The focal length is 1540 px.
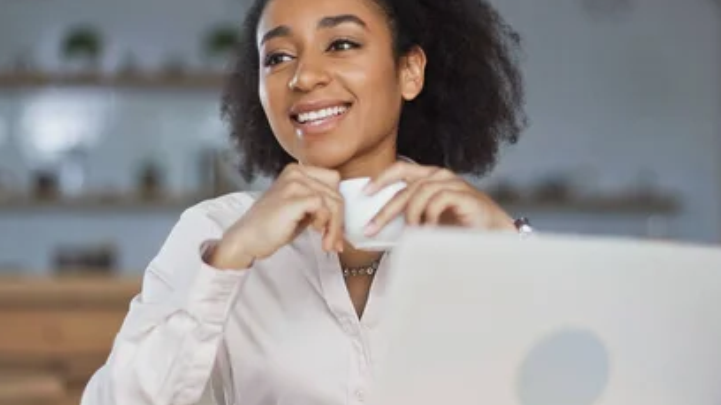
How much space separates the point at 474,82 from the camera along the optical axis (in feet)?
6.59

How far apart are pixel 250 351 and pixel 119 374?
258mm

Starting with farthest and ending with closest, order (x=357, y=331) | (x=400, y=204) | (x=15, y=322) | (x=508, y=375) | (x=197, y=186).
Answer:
(x=197, y=186) > (x=15, y=322) > (x=357, y=331) > (x=400, y=204) > (x=508, y=375)

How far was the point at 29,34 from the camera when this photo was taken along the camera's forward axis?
7.03 m

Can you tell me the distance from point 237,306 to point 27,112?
555 cm

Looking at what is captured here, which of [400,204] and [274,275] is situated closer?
[400,204]

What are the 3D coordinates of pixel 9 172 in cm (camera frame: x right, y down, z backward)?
(-161, -14, -705)

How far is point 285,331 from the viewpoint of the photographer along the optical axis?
5.56ft

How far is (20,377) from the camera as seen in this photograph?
3.44 m

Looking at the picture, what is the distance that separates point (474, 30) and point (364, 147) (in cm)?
32

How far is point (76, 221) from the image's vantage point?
7058 mm

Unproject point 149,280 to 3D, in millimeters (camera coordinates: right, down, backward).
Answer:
(-218, 80, -1589)

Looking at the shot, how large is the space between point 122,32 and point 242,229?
5.87 m

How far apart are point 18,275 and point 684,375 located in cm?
386

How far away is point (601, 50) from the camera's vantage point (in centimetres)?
723

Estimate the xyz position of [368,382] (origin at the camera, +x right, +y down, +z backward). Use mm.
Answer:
(8, 192, -1643)

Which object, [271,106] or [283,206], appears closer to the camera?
[283,206]

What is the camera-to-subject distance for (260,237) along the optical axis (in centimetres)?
133

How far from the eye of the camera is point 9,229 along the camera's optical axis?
707cm

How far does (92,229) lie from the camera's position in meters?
7.05

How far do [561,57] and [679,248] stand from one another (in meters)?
6.33

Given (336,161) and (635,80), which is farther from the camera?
(635,80)

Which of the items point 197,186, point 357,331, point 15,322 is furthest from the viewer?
point 197,186
